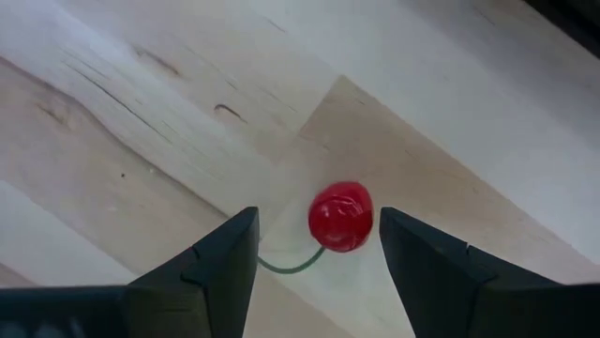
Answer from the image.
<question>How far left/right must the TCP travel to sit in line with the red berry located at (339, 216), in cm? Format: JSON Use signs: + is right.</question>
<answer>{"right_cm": 0.4}</answer>
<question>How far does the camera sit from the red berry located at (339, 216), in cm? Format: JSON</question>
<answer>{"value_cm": 10.8}</answer>
